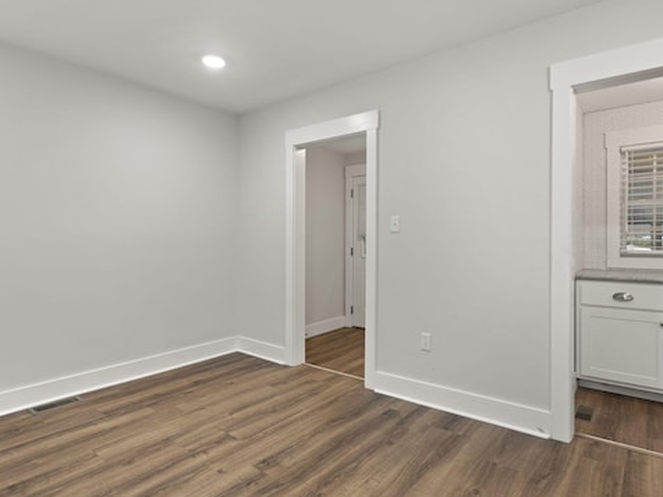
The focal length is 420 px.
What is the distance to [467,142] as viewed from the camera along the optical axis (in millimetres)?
2684

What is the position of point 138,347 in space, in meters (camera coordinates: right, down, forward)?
(-1.60, 0.82, 3.53)

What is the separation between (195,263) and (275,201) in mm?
945

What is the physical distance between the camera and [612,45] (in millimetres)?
2155

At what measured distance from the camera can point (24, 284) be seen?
290 centimetres

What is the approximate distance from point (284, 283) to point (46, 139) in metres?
2.10

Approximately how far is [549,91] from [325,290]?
3.53 meters

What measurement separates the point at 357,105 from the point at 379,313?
163 cm

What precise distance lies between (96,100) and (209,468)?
2.75m

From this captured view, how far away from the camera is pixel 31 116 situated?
2901mm

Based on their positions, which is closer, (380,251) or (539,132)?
(539,132)

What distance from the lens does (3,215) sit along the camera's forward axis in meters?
2.80

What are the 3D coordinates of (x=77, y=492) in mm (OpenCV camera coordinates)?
(-1170, 1124, 1973)

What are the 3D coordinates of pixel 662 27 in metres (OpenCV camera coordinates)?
(1.66, -1.11, 2.01)

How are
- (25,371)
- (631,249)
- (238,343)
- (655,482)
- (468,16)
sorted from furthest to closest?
1. (238,343)
2. (631,249)
3. (25,371)
4. (468,16)
5. (655,482)

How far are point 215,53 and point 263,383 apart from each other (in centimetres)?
248

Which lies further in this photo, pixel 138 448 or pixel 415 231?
pixel 415 231

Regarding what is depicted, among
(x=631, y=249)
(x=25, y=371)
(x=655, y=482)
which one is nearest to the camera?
(x=655, y=482)

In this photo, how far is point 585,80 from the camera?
2.22 m

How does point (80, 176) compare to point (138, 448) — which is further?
point (80, 176)

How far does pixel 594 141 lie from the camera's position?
3.63 metres

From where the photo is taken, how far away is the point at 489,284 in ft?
8.59

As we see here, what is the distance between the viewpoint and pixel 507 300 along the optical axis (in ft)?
8.35
